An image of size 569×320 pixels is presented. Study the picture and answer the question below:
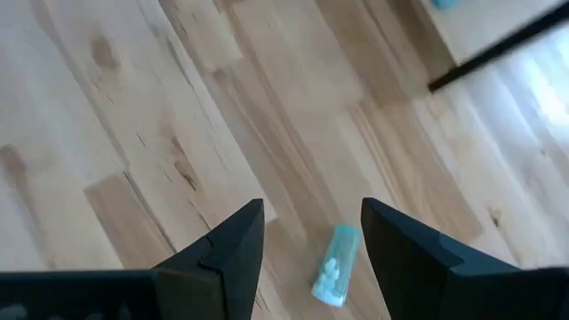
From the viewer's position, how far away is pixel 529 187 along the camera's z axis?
288 mm

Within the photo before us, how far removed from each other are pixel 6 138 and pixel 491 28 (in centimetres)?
47.2

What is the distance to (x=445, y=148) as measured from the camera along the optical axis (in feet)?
0.928

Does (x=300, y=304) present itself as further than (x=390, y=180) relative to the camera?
No

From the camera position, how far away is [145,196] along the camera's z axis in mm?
248

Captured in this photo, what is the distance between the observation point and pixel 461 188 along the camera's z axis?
0.280m

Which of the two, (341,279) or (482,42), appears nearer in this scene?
(341,279)

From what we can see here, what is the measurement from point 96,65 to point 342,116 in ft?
0.748

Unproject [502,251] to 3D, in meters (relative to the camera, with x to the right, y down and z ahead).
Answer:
(0.206, 0.089, 0.278)

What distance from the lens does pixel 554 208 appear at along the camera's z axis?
11.36 inches

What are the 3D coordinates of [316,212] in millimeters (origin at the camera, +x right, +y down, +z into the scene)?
(24, 48, 262)

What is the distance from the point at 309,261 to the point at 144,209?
0.151 m

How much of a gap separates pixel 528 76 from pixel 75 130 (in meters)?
0.446

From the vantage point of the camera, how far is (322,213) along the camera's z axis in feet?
0.862

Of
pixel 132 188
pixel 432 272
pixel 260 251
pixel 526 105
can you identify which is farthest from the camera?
pixel 526 105

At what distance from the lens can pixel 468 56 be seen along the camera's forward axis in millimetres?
297

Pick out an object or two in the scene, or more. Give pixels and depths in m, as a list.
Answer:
- fallen teal bottle (336, 276): 0.249 m

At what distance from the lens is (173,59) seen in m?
0.263
